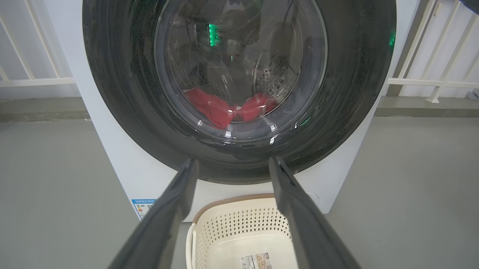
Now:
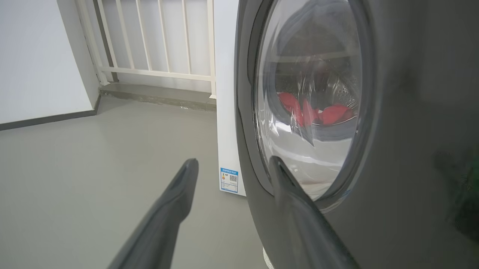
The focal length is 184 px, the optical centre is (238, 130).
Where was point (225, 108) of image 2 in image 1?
[107, 126]
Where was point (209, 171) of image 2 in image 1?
[127, 200]
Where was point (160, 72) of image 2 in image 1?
[47, 80]
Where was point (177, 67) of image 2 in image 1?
[70, 70]
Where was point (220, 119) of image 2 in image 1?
[107, 141]
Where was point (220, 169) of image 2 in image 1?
[132, 201]
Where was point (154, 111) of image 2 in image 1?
[49, 131]
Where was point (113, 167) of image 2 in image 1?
out of view
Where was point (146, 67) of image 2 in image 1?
[25, 76]
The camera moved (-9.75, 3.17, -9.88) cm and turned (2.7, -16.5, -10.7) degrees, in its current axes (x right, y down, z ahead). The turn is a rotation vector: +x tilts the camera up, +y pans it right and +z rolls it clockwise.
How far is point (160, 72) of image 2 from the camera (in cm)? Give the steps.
Match in image 1: (47, 80)
Lens distortion: too large to triangulate
Depth ≈ 126.5 cm
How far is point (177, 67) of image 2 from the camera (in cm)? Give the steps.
Match in image 1: (70, 70)
Lens distortion: too large to triangulate
Depth ≈ 122.4 cm
